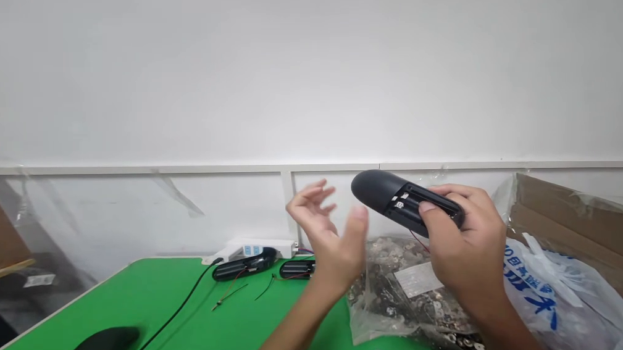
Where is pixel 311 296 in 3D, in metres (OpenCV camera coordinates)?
(0.001, 0.178, 0.217)

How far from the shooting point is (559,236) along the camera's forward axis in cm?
31.9

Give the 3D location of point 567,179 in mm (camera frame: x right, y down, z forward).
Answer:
(653, 16, 380)

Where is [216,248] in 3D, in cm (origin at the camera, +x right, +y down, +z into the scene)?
(-27.3, 29.2, 64.6)

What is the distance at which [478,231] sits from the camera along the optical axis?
14.1 cm

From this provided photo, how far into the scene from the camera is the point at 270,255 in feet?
1.708

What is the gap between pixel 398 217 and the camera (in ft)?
0.618

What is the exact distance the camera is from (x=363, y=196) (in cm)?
22.1

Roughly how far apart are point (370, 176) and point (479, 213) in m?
0.115

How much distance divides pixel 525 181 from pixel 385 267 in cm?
43.6

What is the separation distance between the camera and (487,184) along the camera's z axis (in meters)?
0.444

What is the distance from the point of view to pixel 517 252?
304mm

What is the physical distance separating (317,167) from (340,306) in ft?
1.264

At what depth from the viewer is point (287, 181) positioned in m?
0.496

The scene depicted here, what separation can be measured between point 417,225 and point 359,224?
5.7 centimetres

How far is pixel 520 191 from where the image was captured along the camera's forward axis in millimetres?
409
